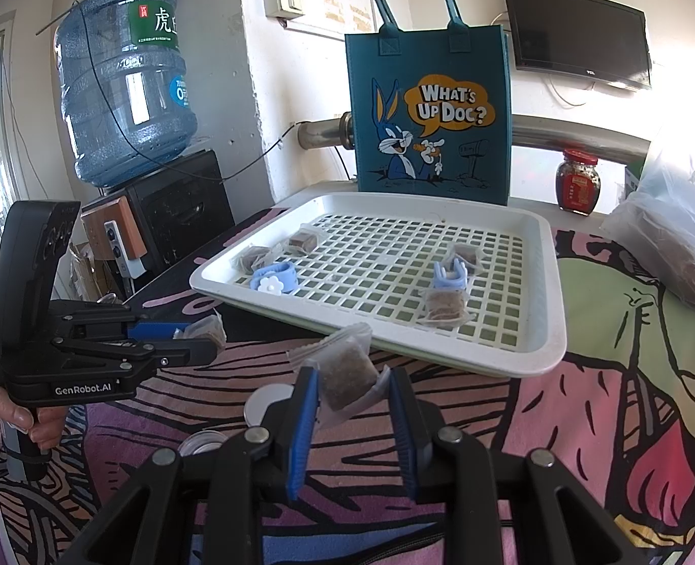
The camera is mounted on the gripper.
- nearer the camera? the spot at x=148, y=407 or the spot at x=378, y=548
Answer in a sentence.
- Between the spot at x=378, y=548 and the spot at x=148, y=407, the nearer to the camera turns out to be the spot at x=378, y=548.
- Estimate the distance between the camera and the spot at x=389, y=169. Answer in a sentence.
- The spot at x=389, y=169 has a depth from the camera of 0.495 meters.
- How much distance separates the camera from the spot at x=252, y=343? Answer in a sentence.
- The estimated depth of the spot at x=252, y=343 from the camera is 0.241 meters.
- Depth order question: does the spot at x=483, y=100 come after the spot at x=232, y=362 going away from the camera? Yes or no?
- Yes
